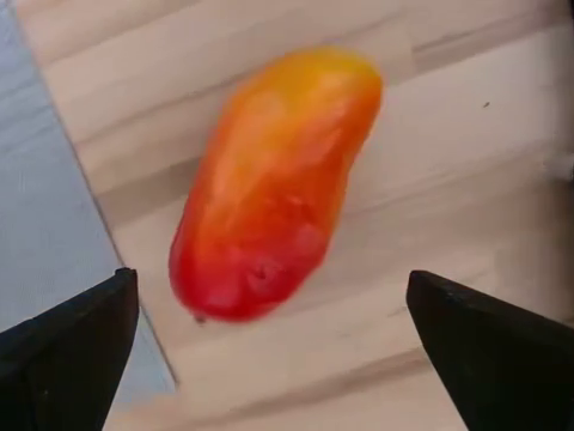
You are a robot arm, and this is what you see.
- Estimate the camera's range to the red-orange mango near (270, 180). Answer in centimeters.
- about 13.6 cm
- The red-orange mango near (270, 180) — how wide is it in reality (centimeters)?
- about 5.7 cm
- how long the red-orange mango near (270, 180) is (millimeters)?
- about 112 mm
